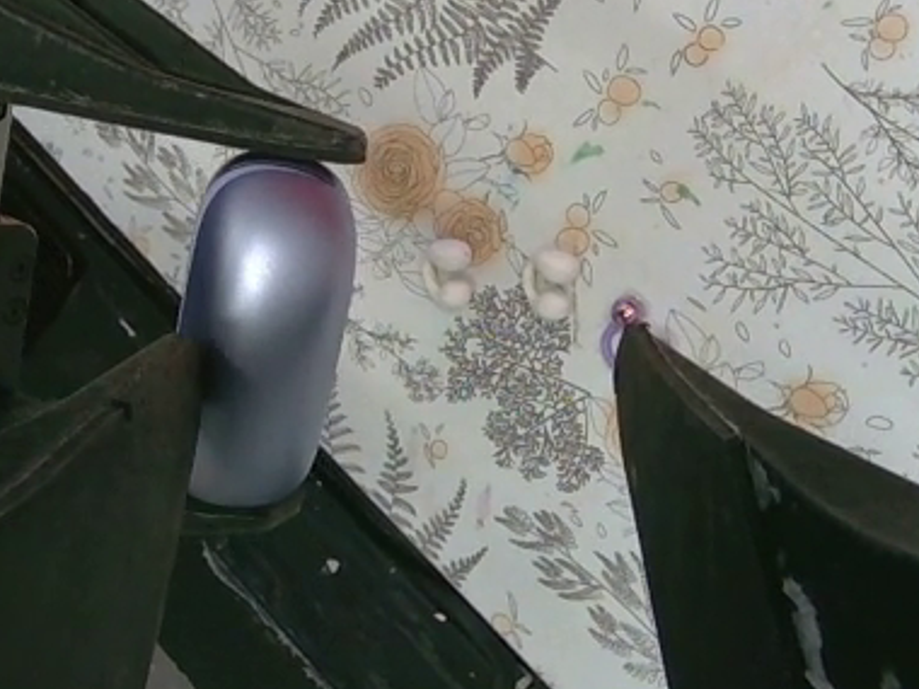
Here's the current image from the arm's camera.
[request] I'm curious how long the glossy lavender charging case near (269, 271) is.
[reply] I'd put the glossy lavender charging case near (269, 271) at 64 mm.
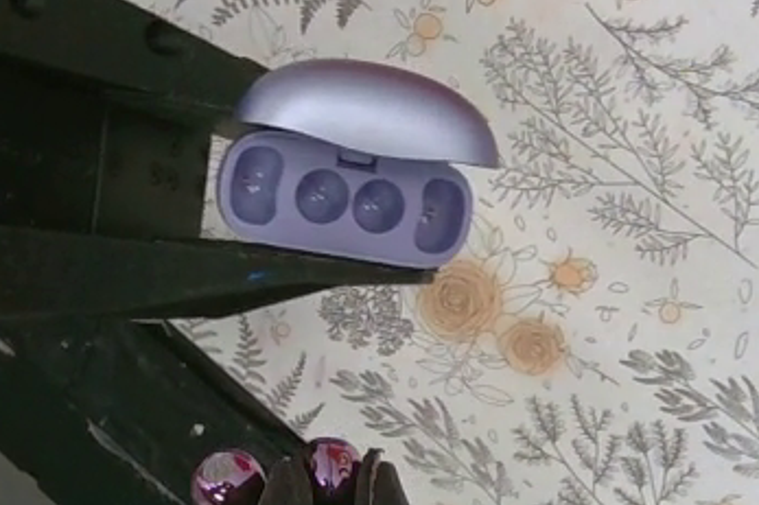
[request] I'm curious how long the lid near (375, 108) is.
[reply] I'd put the lid near (375, 108) at 54 mm.
